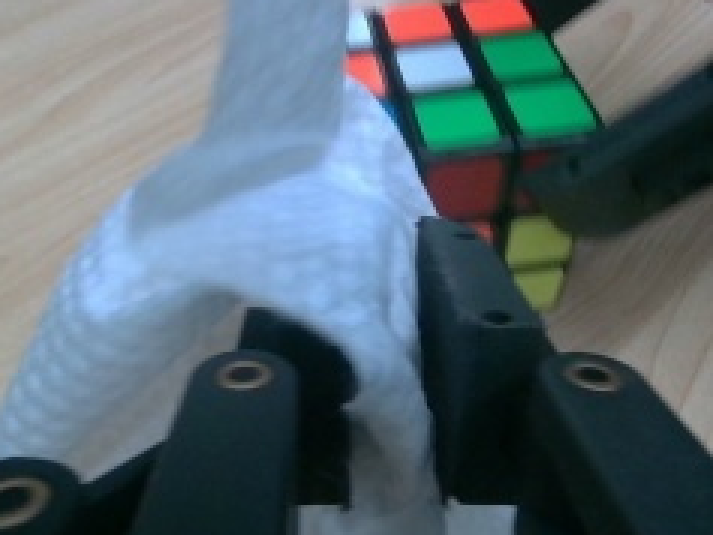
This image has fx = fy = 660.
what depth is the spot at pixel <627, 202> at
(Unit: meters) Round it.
That's 0.12 meters.

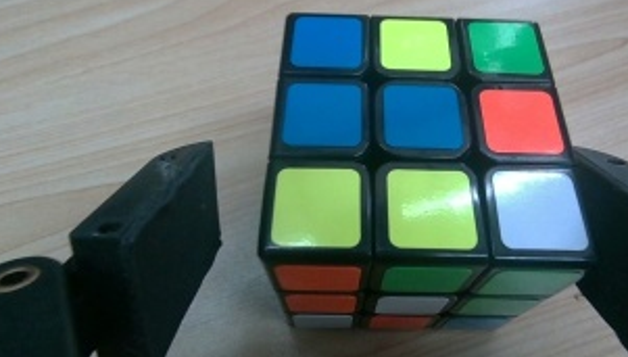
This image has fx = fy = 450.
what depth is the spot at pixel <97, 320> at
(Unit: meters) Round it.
That's 0.07 meters.

